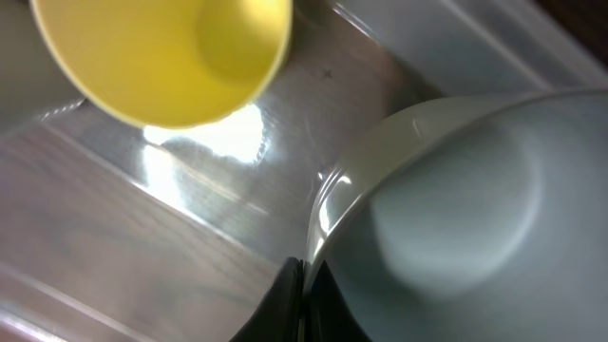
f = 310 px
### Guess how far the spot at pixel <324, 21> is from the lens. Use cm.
Roughly 16.6 cm from the viewpoint.

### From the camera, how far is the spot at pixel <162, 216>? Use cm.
The spot at pixel <162, 216> sits about 21.4 cm away.

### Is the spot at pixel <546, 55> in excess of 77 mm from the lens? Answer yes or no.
Yes.

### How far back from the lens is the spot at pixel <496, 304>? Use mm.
Approximately 138 mm.

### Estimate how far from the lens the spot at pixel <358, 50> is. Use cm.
Depth: 17.0 cm.

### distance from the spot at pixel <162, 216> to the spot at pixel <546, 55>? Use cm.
Roughly 25.3 cm.

